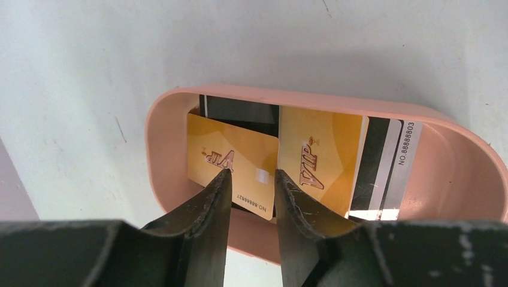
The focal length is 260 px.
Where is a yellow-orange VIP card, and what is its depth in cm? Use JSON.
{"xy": [321, 136], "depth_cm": 13.5}
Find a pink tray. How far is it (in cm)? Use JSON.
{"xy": [457, 186], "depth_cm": 13.2}
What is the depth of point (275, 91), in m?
0.162
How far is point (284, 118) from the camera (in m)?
0.143
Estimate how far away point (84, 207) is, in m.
0.314
